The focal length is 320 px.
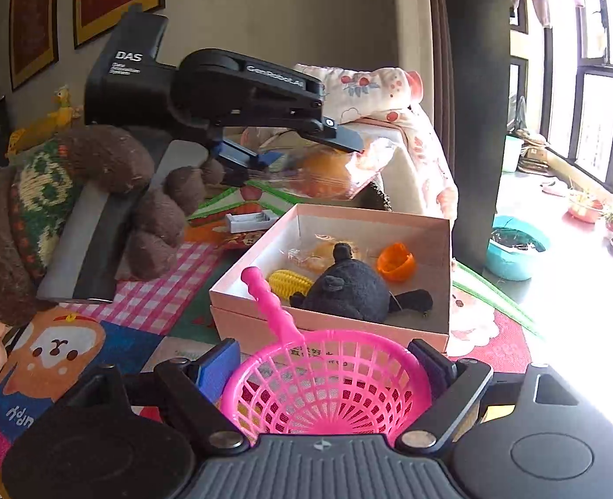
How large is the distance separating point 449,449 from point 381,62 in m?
1.339

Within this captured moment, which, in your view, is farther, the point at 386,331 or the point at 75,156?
the point at 386,331

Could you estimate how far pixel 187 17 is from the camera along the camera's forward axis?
3.815 feet

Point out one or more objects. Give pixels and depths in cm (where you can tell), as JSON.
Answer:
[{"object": "pink plastic mesh strainer", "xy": [330, 386]}, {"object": "pink cardboard box", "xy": [405, 224], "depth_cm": 37.7}]

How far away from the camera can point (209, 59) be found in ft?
0.480

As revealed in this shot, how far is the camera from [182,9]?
1.144 m

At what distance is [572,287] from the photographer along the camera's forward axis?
1121 mm

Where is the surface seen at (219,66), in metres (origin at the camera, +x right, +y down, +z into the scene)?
(-0.046, -0.096, 0.148)

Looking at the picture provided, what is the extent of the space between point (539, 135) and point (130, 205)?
11.881 feet

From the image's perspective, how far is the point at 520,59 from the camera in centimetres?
246.4

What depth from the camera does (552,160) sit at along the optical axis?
2431 mm

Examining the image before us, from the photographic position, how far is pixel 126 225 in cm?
14.7

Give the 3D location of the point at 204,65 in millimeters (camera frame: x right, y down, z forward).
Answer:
(-54, -96, 145)

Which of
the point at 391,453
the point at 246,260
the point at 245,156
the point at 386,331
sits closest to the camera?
the point at 391,453

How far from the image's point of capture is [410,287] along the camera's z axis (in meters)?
0.338

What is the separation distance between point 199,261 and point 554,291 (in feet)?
4.624

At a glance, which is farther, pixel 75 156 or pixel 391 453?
pixel 75 156

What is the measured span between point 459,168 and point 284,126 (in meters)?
0.935
